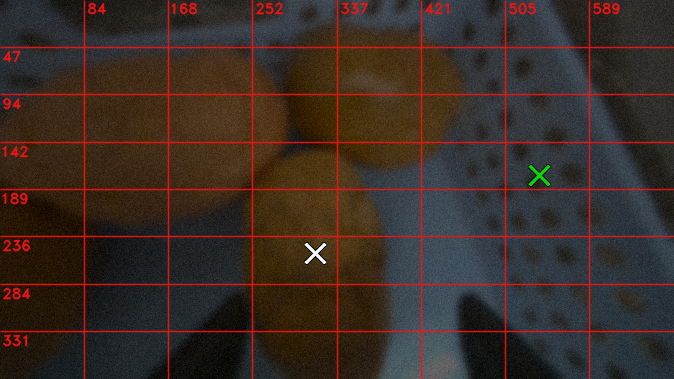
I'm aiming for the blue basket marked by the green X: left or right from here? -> right
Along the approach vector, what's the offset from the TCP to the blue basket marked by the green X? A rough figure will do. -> 0.03 m
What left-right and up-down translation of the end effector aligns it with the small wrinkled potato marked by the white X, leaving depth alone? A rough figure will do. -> 0.01 m to the left; 0.03 m up
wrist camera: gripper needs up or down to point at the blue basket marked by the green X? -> up
